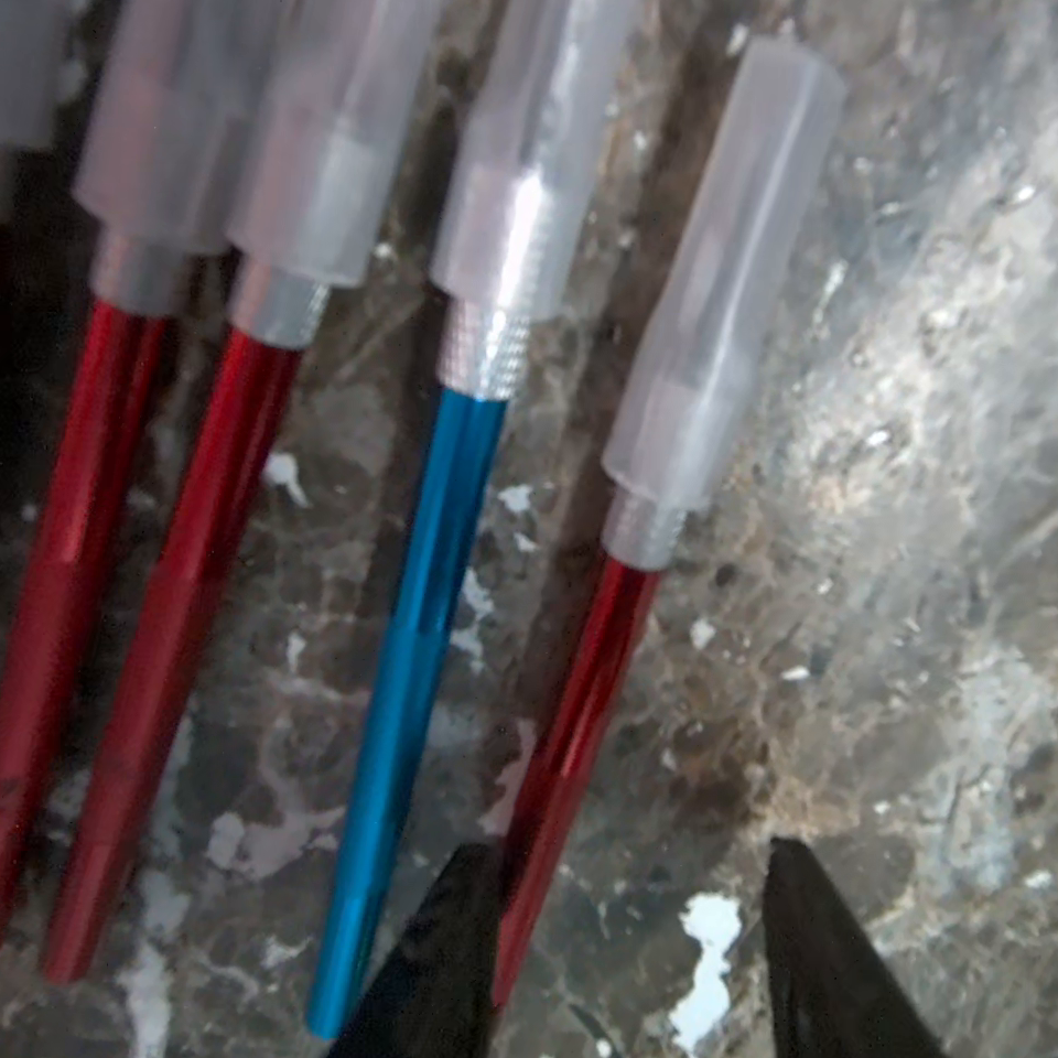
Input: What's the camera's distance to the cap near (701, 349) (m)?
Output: 0.075 m
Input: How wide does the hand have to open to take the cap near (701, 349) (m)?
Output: 0.011 m
